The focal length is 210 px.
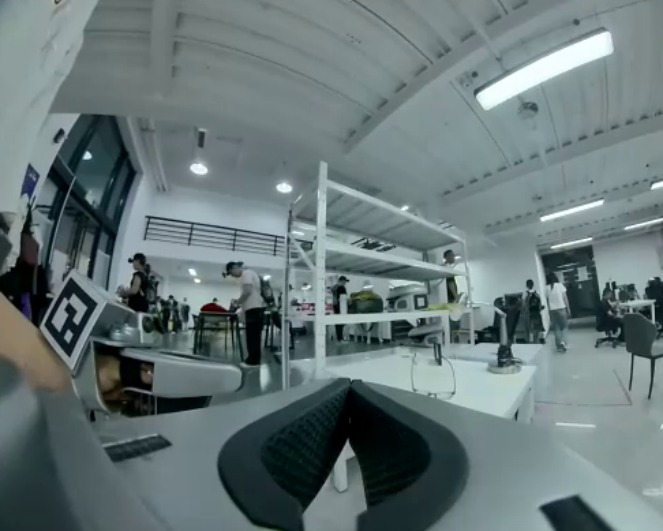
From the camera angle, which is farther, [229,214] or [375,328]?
[229,214]

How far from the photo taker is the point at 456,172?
8.185 ft

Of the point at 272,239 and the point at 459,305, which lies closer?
the point at 459,305

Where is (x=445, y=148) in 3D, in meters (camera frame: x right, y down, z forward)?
(1.342, -1.445, 2.090)

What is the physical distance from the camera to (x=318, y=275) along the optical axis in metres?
1.113

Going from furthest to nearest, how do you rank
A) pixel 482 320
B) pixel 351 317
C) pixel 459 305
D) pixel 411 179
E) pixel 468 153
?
pixel 482 320, pixel 411 179, pixel 468 153, pixel 351 317, pixel 459 305

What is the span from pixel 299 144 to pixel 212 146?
11.047 ft

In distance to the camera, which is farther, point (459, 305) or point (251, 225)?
point (251, 225)

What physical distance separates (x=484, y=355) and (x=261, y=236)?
667.4 centimetres

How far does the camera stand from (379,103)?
1.645 m

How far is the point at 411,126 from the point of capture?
6.135 feet

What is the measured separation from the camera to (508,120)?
4.845 feet

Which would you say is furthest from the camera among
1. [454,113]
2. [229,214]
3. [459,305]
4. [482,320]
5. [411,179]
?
[229,214]

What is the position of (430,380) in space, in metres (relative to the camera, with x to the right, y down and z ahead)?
(0.386, 0.456, 0.691)

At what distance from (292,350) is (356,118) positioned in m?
3.853

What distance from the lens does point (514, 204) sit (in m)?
2.967

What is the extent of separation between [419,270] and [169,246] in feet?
22.676

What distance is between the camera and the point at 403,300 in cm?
179.3

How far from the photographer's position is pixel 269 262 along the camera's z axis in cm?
665.4

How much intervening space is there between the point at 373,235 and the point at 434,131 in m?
1.367

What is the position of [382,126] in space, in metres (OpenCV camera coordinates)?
(0.448, -1.301, 1.681)

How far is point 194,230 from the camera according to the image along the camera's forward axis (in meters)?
5.848

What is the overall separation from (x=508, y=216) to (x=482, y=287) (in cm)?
192.1
